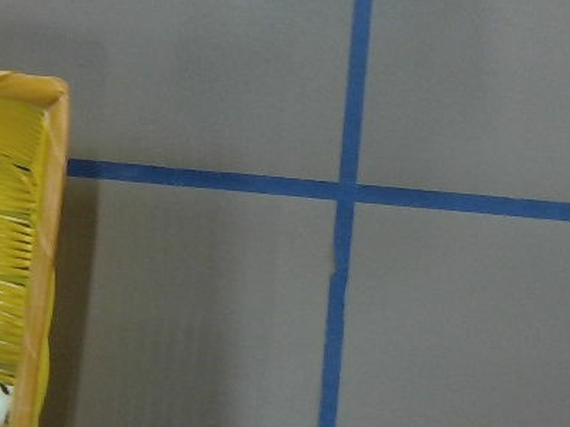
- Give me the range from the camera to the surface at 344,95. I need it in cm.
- 36.1 cm
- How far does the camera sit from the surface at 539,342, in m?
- 0.366 m
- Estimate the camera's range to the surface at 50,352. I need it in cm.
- 36.7 cm
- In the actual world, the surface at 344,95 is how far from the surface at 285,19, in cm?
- 5.4 cm
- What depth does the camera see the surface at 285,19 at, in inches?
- 14.2 in
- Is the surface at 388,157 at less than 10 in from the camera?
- no
